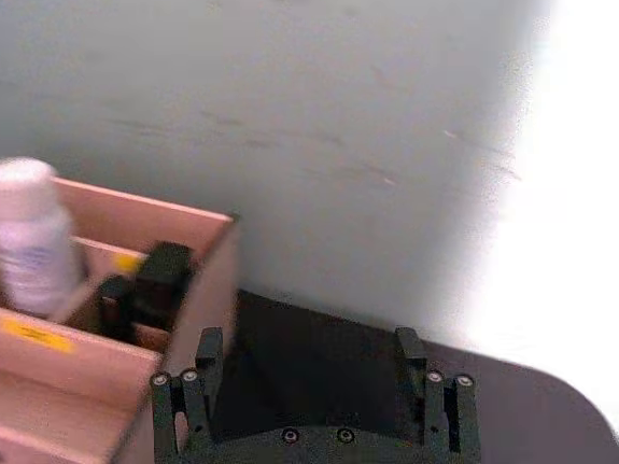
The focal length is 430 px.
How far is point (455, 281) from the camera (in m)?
0.40
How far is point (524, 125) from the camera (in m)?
0.32
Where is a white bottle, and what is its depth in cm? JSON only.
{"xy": [32, 239], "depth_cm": 25.2}
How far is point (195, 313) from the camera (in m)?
0.27
